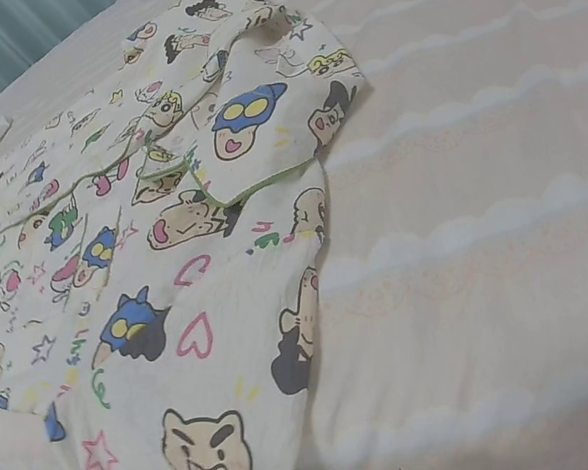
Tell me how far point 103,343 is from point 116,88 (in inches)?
14.14

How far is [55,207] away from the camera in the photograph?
0.313 meters

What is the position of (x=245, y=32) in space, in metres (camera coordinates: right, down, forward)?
(-0.037, -0.184, 0.317)

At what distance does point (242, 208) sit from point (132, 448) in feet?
0.466

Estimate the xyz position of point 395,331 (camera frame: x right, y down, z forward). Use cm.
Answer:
(4.3, 3.9, 15.1)

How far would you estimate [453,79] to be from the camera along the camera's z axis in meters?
0.225

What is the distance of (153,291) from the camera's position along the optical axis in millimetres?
185

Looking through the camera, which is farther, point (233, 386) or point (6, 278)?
point (6, 278)

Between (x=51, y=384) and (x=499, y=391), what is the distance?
238mm

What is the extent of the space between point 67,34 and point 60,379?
5.726ft

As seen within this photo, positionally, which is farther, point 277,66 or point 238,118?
point 277,66

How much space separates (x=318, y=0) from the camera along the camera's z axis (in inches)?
14.71

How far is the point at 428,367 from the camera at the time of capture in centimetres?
14.1

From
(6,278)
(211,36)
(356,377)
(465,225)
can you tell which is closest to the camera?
(356,377)

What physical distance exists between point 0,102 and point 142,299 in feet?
4.601

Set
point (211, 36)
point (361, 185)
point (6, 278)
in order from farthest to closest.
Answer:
1. point (211, 36)
2. point (6, 278)
3. point (361, 185)

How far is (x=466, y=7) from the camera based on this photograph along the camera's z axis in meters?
0.275

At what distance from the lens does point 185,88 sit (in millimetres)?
326

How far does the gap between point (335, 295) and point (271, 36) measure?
26.3 cm

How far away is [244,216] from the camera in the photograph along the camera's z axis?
0.191 metres

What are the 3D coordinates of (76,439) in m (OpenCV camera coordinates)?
(-0.117, 0.111, 0.156)

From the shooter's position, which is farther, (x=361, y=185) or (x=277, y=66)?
(x=277, y=66)

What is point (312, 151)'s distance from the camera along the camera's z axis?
0.217 metres
